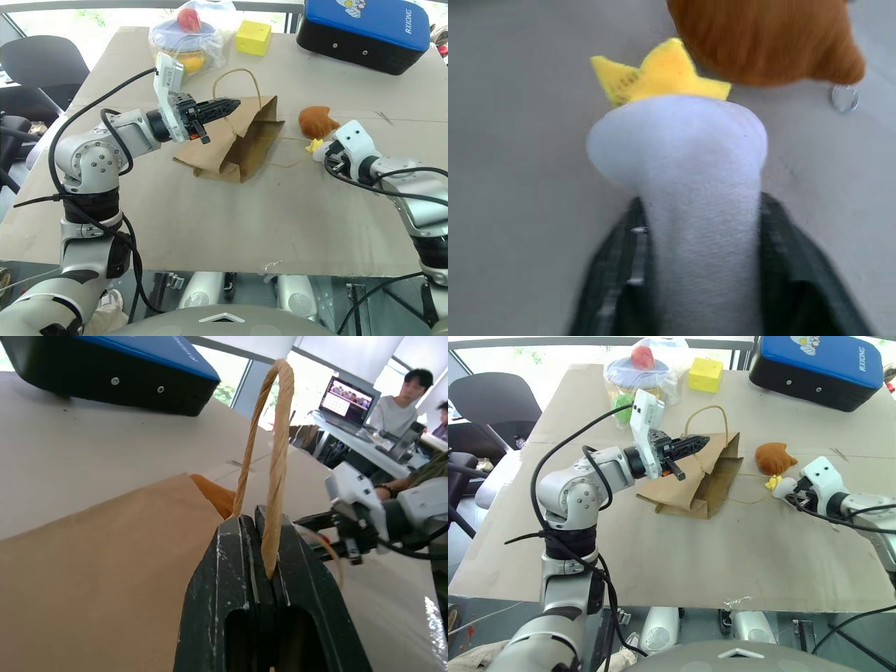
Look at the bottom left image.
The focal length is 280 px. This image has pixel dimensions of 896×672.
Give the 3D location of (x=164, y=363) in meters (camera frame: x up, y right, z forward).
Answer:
(0.237, -0.101, 0.462)

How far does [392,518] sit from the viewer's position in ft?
0.91

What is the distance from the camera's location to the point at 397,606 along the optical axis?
378 millimetres

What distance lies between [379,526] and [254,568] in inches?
9.48

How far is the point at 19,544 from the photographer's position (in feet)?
0.75

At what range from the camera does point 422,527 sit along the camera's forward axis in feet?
0.88

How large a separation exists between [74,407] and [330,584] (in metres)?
0.50

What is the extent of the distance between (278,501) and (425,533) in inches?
10.68

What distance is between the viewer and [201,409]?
0.63m

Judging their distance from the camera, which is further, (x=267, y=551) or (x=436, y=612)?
(x=436, y=612)

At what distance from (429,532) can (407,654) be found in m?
0.16

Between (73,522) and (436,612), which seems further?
(436,612)

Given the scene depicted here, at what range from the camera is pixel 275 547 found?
0.07 m

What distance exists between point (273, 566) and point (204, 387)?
1.859 feet

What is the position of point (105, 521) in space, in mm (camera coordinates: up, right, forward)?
(-19, -123, 282)

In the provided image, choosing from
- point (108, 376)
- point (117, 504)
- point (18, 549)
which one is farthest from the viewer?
point (108, 376)

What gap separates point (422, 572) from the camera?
0.48m

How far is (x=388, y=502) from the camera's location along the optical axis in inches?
11.33

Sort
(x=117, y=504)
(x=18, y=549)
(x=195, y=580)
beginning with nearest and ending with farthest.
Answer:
(x=195, y=580)
(x=18, y=549)
(x=117, y=504)

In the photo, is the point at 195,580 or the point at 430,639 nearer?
the point at 195,580

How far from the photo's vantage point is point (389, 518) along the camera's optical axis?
10.85 inches

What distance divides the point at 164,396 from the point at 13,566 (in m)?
0.40

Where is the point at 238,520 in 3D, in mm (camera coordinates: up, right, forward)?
(-5, 4, 82)
